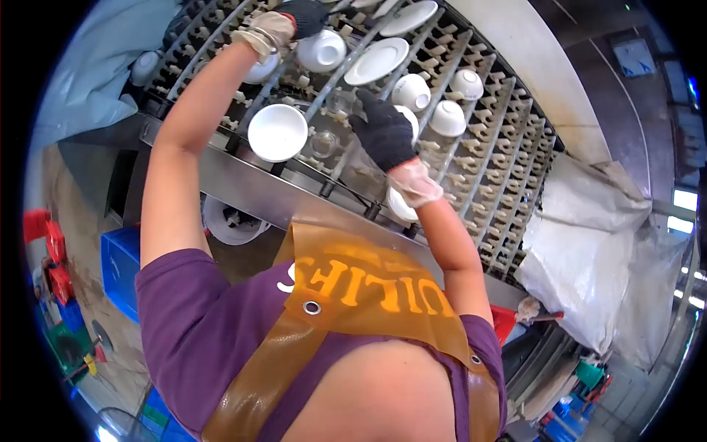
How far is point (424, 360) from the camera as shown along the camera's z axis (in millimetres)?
159

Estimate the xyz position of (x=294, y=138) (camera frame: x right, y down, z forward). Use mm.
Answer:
(-117, -126, 323)

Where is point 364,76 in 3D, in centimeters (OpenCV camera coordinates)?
(-1.0, -27.3, 37.2)

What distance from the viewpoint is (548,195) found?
2.112 ft

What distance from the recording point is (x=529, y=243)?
0.62 m

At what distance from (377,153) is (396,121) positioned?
2.26 inches

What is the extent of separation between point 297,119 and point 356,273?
24.9 centimetres

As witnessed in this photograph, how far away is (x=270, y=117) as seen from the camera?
0.30 meters

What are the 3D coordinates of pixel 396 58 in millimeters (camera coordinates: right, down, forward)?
(49, -297, 341)

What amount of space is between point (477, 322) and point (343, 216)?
11.13 inches

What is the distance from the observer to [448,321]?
217 mm

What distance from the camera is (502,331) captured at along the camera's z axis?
773 millimetres

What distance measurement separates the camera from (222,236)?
2.950 ft

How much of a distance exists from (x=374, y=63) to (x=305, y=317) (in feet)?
1.45

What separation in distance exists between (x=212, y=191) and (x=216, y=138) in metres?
0.10

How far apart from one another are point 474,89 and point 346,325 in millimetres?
569

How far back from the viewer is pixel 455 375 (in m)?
0.16

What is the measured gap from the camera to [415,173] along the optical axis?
332 mm
